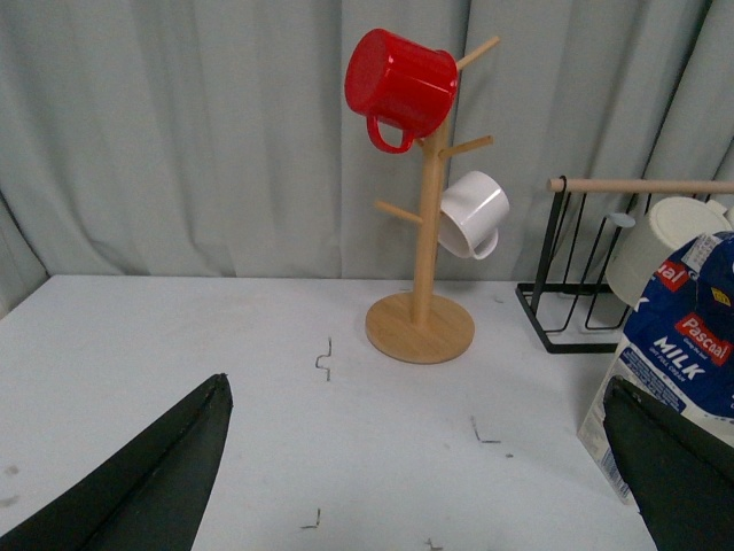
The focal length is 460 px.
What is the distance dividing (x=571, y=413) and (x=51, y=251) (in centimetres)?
66.5

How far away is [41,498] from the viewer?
1.154 feet

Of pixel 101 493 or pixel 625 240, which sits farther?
pixel 625 240

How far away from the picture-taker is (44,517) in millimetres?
62

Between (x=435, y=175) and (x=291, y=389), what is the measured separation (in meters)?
0.252

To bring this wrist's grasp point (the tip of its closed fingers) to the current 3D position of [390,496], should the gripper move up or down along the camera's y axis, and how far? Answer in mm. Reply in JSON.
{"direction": "down", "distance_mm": 146}

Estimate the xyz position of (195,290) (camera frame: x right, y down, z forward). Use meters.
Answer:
(-0.229, 0.011, 0.611)

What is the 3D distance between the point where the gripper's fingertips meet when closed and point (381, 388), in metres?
0.370

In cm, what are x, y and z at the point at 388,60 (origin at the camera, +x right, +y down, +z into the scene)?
(1.6, -16.6, 33.9)

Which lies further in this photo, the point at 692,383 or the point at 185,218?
the point at 185,218

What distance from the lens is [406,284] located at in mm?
632

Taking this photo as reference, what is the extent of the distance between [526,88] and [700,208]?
20.6 cm

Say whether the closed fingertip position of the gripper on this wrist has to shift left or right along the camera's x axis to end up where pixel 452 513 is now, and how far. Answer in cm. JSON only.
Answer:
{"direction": "right", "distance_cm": 5.6}

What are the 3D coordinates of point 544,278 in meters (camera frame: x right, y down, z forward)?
(0.212, -0.005, 0.547)

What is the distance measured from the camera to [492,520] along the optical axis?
0.343m

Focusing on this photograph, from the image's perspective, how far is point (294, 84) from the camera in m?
0.474

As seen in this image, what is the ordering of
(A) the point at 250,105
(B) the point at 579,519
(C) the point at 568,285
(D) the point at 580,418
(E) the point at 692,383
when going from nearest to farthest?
(E) the point at 692,383 → (B) the point at 579,519 → (D) the point at 580,418 → (A) the point at 250,105 → (C) the point at 568,285

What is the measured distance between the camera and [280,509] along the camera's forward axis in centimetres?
34.8

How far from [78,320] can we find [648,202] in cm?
68.8

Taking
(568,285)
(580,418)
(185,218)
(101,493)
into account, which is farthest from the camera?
(568,285)

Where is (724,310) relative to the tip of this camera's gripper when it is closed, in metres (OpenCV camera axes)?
(0.224, -0.003, 0.193)

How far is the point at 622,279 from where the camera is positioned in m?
0.479

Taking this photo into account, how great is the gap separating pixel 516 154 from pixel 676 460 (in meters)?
0.485

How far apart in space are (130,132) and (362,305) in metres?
0.331

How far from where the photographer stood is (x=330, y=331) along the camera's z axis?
54.1 centimetres

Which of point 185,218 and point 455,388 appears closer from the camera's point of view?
point 455,388

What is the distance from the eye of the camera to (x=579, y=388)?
0.467 metres
